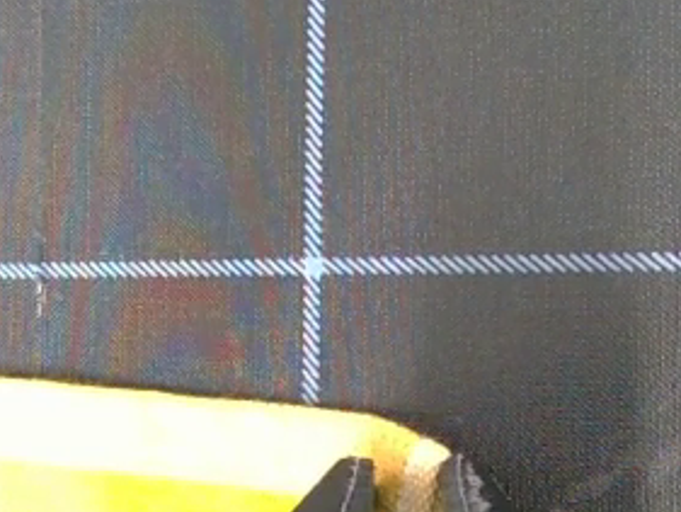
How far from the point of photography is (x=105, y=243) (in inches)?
6.85

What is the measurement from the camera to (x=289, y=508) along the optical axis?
153 mm

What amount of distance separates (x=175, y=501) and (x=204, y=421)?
0.015 meters

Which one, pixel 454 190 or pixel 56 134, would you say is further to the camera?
pixel 56 134

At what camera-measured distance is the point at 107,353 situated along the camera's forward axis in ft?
0.565

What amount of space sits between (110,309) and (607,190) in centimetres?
8.8

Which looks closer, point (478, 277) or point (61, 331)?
point (478, 277)

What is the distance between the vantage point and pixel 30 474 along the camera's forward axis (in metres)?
0.171

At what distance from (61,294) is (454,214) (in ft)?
0.242

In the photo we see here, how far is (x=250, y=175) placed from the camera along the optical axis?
0.165m

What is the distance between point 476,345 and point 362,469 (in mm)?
29

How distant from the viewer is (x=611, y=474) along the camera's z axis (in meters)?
0.139

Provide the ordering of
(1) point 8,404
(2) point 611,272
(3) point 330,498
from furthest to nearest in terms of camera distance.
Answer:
(1) point 8,404
(2) point 611,272
(3) point 330,498

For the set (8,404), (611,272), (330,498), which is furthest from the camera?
(8,404)

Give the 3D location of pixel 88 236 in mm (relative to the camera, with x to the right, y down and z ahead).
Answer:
(-45, -3, 175)

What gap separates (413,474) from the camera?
0.144 metres

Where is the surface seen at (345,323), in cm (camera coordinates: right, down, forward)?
(0.1, 1.1, 15.7)

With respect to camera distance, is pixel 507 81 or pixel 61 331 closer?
pixel 507 81

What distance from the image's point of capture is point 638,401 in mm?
139

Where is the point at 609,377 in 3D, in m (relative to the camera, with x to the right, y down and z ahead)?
(0.041, 0.018, 0.141)

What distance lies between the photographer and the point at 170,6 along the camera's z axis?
0.567 ft

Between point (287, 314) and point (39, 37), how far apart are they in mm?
70

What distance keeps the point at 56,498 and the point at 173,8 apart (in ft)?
0.289
